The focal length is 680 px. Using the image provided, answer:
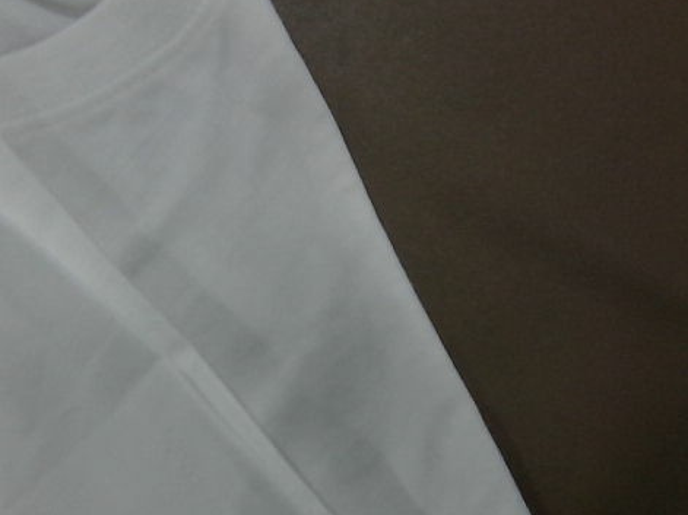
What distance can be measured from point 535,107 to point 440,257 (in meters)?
0.043

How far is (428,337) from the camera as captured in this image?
15.9 cm

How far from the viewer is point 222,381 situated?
0.166m

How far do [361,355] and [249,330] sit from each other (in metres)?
0.029

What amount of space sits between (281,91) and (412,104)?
3.4cm

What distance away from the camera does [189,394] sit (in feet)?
0.546

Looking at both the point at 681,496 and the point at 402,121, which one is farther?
the point at 402,121

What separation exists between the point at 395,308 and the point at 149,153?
3.01 inches

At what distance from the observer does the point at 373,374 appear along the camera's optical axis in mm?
160

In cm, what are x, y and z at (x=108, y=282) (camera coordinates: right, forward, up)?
(-6.0, 17.4, -0.6)

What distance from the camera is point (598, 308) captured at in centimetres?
15.3

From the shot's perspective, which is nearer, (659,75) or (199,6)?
(659,75)

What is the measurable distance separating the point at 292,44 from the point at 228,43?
0.057ft

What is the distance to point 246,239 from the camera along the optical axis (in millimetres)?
170

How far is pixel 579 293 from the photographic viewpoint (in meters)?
0.154

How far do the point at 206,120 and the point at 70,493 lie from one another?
0.331 feet

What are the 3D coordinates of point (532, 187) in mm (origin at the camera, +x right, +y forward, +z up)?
(44, 160, 17)

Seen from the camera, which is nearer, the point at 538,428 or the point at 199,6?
the point at 538,428

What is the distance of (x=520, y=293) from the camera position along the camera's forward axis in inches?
6.17

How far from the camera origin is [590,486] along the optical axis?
0.148 meters

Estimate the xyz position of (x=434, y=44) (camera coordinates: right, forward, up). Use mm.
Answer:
(22, 169, 53)
